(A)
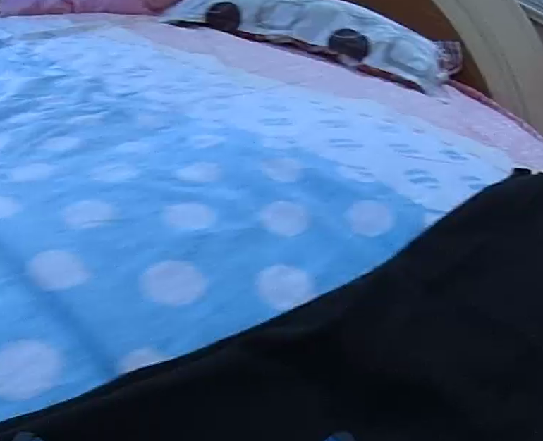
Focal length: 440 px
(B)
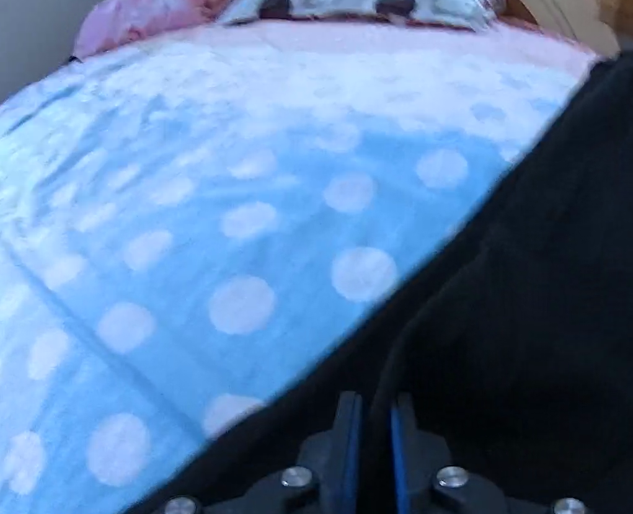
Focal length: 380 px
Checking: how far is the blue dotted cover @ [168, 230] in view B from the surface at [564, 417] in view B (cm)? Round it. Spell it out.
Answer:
twenty-one centimetres
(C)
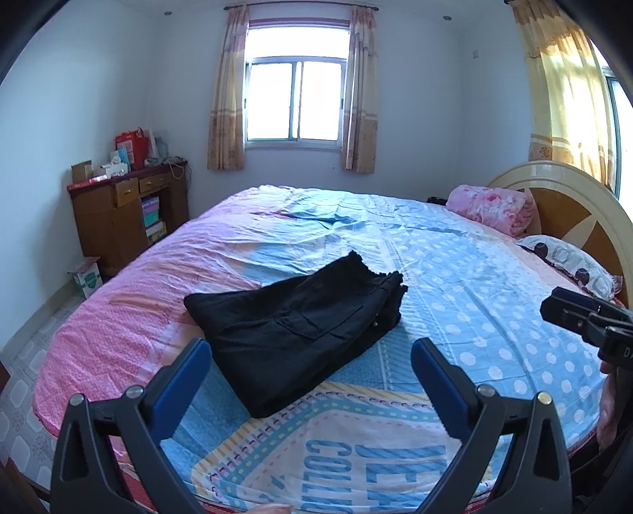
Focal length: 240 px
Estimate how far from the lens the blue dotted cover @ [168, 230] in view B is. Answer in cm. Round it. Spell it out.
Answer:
twenty-one centimetres
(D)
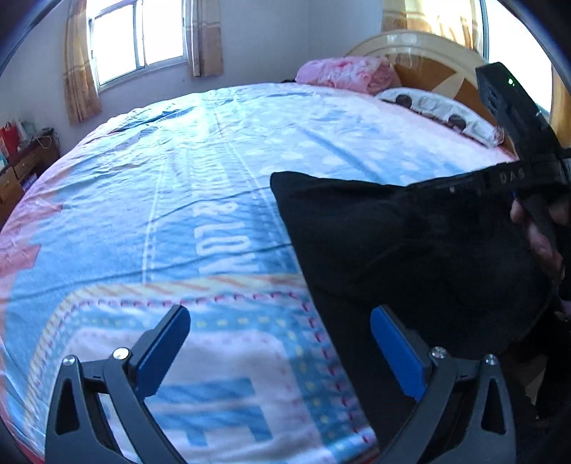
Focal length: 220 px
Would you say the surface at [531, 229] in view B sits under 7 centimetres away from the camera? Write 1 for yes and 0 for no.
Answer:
0
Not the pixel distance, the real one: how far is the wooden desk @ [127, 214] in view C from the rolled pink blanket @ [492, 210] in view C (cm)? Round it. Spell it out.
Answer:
two hundred thirty-five centimetres
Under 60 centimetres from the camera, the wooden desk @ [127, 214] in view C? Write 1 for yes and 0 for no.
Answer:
0
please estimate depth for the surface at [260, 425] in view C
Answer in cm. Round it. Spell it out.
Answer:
twenty-two centimetres
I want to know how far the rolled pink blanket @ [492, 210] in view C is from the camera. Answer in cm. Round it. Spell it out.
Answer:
one hundred five centimetres
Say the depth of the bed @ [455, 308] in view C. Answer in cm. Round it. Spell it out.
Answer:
forty-two centimetres
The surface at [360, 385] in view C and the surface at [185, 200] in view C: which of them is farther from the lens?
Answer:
the surface at [185, 200] in view C
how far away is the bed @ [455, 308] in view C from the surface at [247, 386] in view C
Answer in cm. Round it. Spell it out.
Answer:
forty-one centimetres
